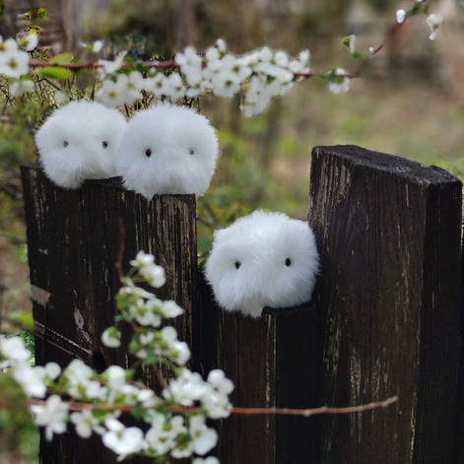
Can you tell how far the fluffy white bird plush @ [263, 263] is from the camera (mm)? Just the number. 448
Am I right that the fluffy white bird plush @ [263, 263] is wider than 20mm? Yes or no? yes
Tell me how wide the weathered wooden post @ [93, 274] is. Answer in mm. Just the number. 79
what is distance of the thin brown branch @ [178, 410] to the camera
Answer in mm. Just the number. 397
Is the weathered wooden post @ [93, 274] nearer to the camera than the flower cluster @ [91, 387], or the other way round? flower cluster
